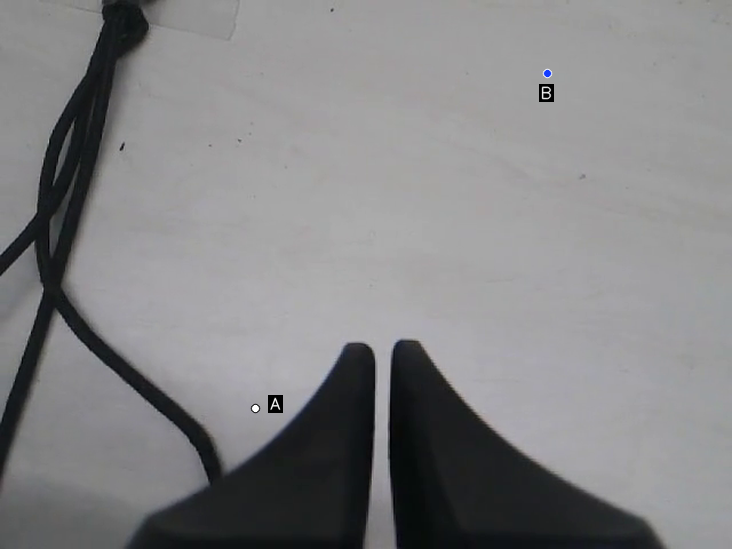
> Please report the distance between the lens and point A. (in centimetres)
27.5 centimetres.
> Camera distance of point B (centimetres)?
35.4 centimetres.
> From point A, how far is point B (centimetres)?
26.3 centimetres.
